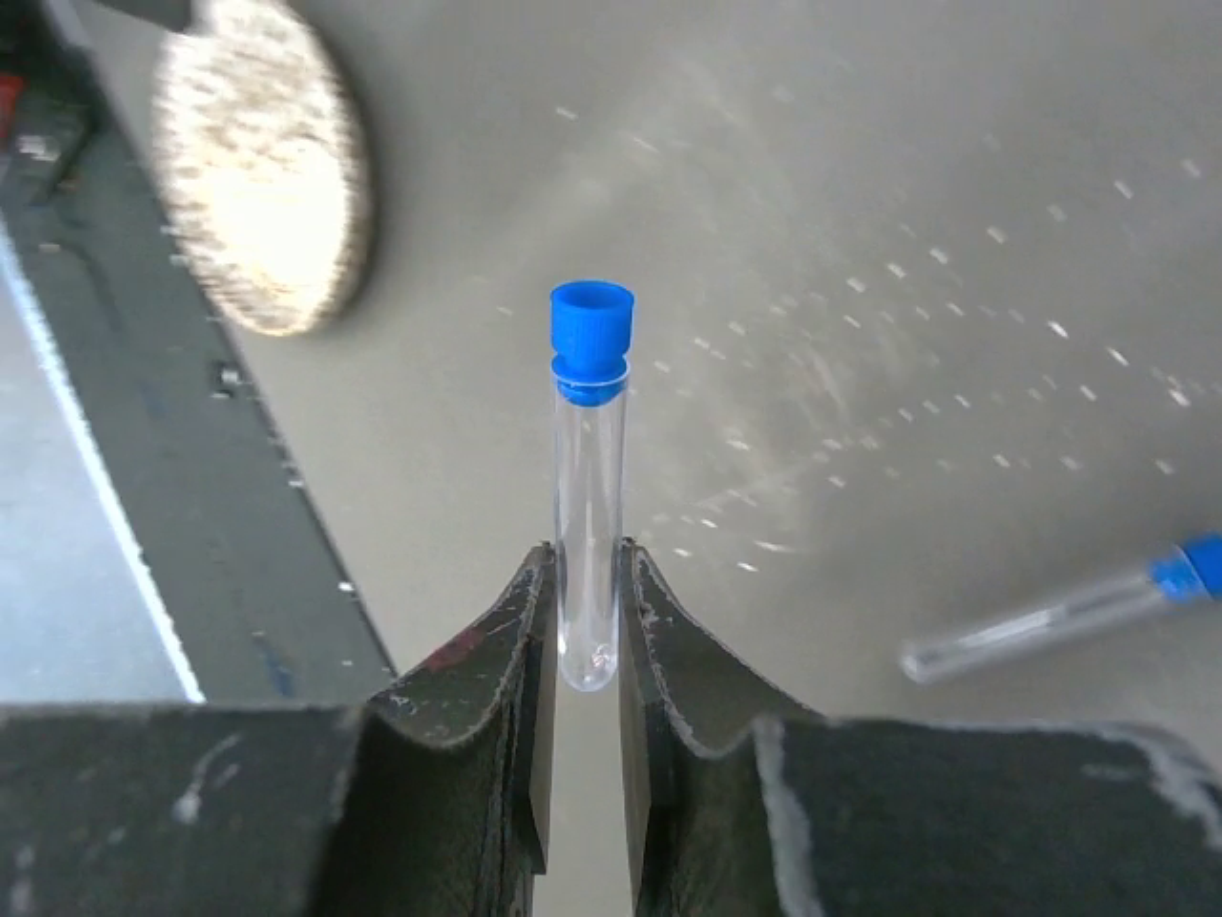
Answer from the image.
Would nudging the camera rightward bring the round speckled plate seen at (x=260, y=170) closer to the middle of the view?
No
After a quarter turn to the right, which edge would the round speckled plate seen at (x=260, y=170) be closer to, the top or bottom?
Top
